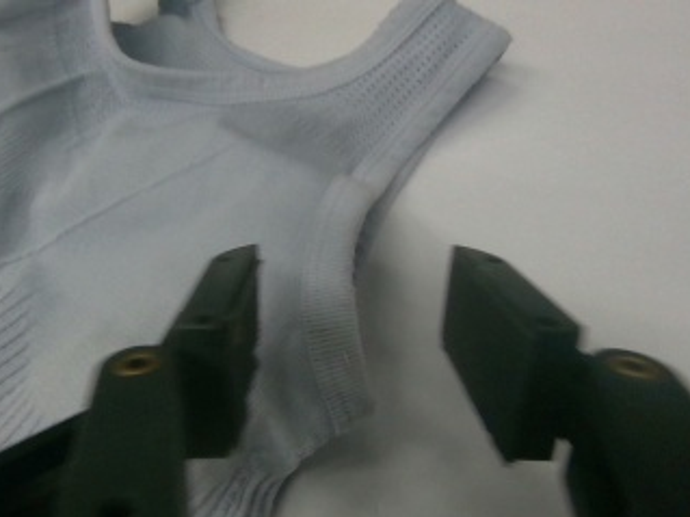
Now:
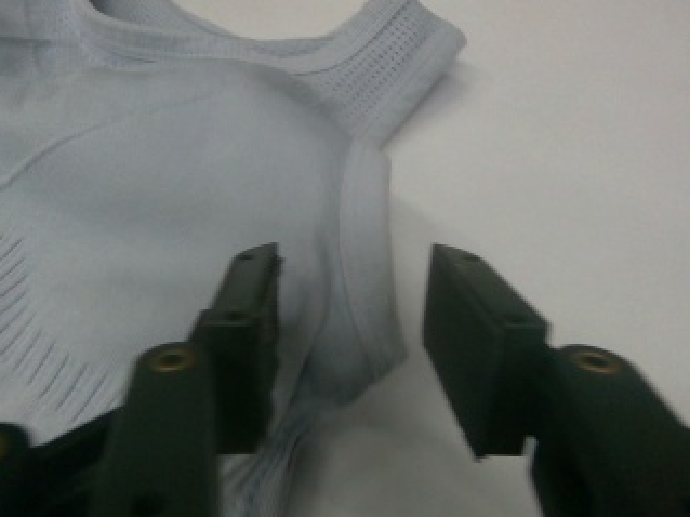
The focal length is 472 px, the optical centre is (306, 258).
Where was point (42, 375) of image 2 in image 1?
hidden
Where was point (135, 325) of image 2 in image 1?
hidden
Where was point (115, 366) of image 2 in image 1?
hidden
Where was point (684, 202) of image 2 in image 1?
out of view
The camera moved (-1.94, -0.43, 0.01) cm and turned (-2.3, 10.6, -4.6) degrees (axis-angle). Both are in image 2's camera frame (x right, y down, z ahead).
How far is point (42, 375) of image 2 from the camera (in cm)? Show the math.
Match in image 1: hidden, so can't triangulate
Depth by eye ≈ 14.6 cm
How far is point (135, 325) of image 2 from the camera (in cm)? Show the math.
Match in image 1: hidden, so can't triangulate
Depth by eye ≈ 15.2 cm
